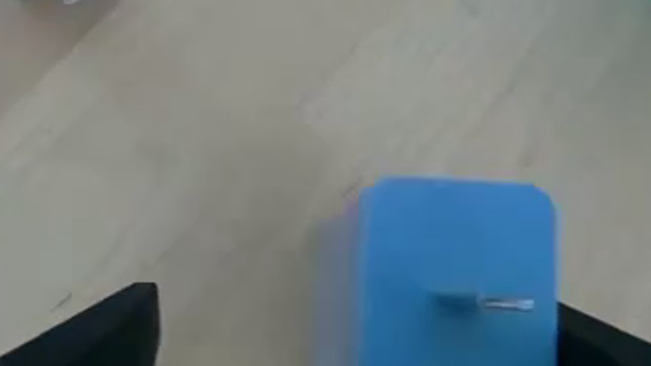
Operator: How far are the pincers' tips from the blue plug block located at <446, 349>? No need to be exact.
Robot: 0.03 meters.
